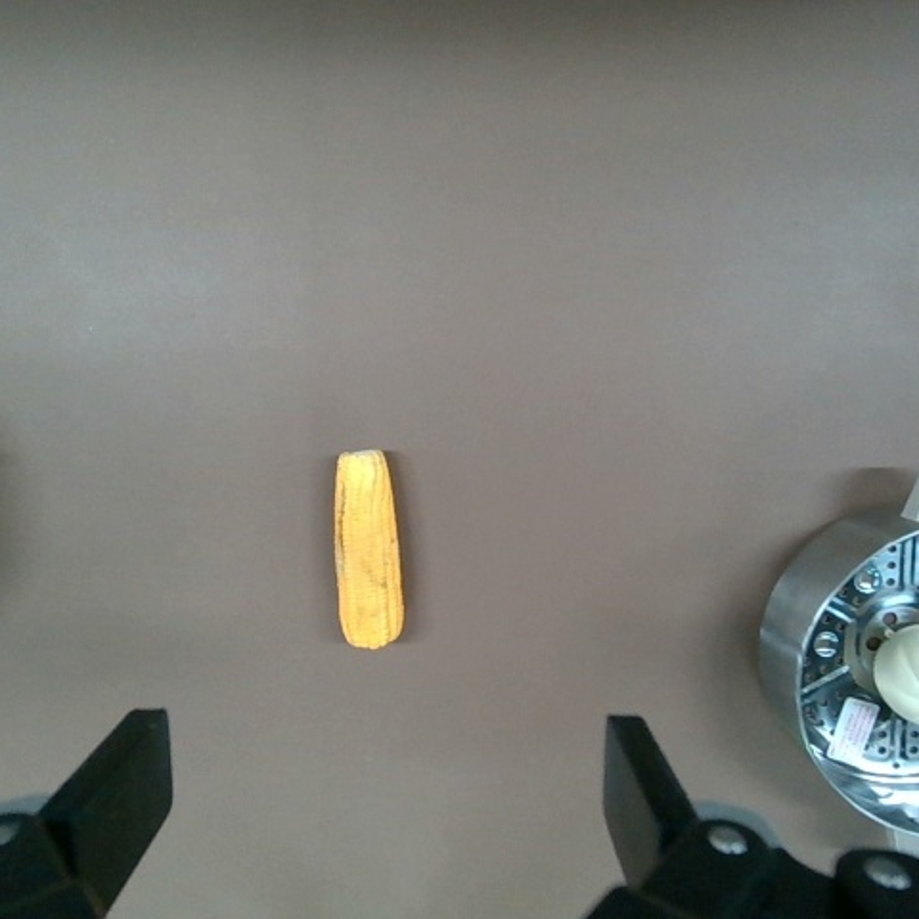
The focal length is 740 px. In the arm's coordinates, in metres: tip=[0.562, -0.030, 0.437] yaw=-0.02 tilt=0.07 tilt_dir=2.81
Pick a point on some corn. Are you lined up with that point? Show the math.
Corn: pixel (368, 544)
Going straight down, the gripper lands at: (460, 484)
Offset right in the image ≈ -0.068 m
Offset up in the image ≈ -0.040 m
Image right, in the arm's axes = (cos(yaw), sin(yaw)) = (cos(-0.02), sin(-0.02)) = (1.000, -0.020)
Image up, in the arm's axes = (-sin(yaw), cos(yaw)) = (0.020, 1.000)
Move = offset right · image right + offset up · image up = -0.068 · (1.000, -0.020) + (-0.040) · (0.020, 1.000) = (-0.069, -0.039) m
Goal = tip + move = (0.562, -0.030) + (-0.069, -0.039) = (0.493, -0.069) m
Distance to move = √((-0.069)² + (-0.039)²) = 0.079 m
Lined up (within 0.02 m)? 0.079 ≥ 0.02, so no
